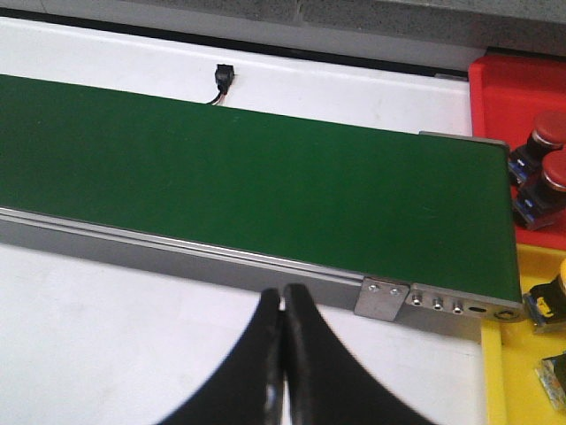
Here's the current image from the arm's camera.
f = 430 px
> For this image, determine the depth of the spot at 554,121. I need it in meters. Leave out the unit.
0.391
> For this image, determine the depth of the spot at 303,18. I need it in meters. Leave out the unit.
0.510
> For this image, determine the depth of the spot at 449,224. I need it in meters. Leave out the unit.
0.342
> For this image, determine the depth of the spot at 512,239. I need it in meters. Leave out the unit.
0.335
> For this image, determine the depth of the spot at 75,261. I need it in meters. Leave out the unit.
0.404
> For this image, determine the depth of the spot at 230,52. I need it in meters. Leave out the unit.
0.572
